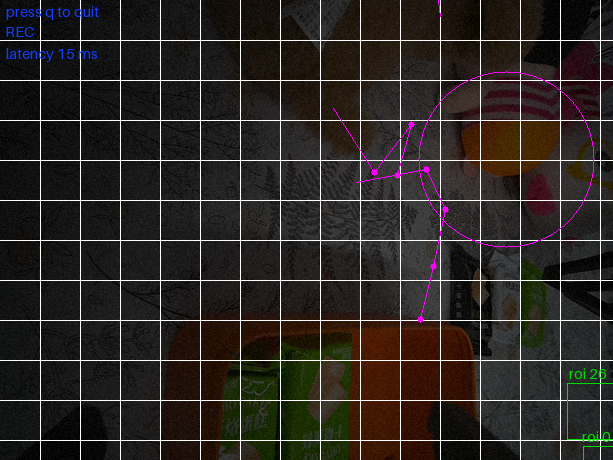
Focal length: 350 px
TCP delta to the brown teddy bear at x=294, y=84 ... right by 0.019 m / up by 0.063 m / forward by 0.136 m
